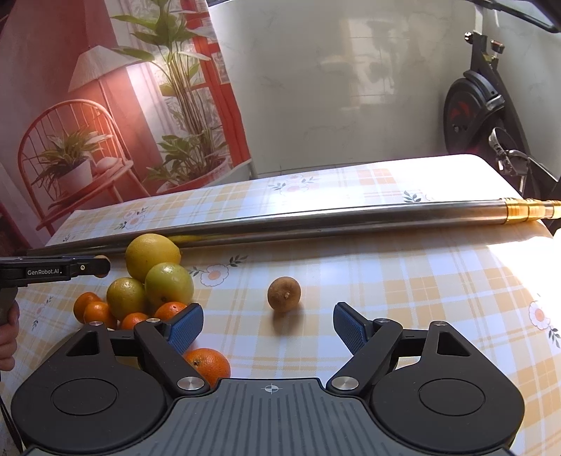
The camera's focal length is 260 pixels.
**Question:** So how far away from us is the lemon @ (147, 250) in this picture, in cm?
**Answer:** 24.5 cm.

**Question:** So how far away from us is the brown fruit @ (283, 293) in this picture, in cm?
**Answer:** 20.2 cm.

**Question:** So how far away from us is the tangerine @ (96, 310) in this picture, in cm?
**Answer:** 22.0 cm.

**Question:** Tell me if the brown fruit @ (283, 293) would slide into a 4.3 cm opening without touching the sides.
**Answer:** Yes.

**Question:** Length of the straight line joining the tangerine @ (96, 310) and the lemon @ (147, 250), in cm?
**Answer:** 8.5 cm.

